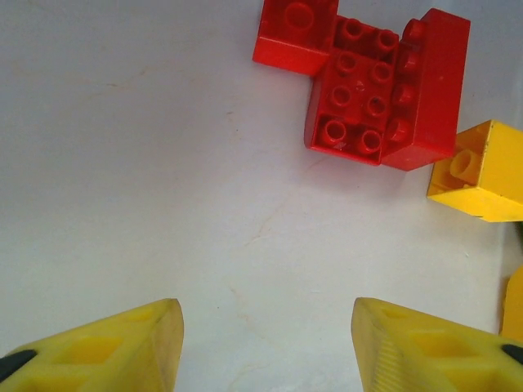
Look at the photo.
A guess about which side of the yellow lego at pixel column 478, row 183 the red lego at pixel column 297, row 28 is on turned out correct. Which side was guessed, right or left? left
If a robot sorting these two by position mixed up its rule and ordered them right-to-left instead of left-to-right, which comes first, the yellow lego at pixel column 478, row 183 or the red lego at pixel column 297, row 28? the yellow lego
